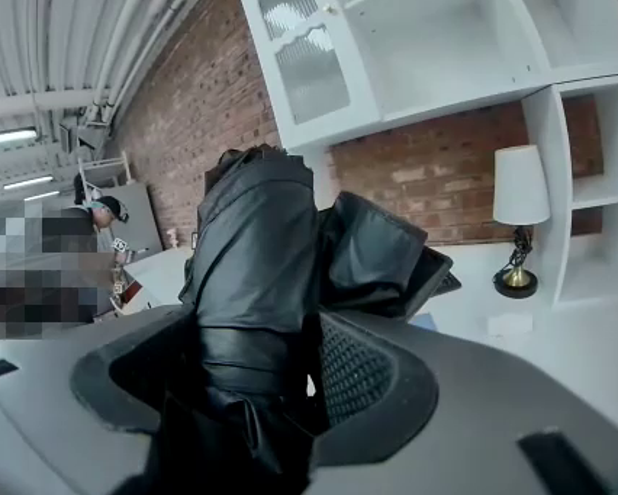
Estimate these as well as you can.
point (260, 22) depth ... 0.447m
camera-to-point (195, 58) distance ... 0.950m
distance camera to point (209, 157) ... 1.238m
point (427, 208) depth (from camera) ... 0.777m
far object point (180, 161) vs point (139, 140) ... point (139, 140)
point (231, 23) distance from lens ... 0.746m
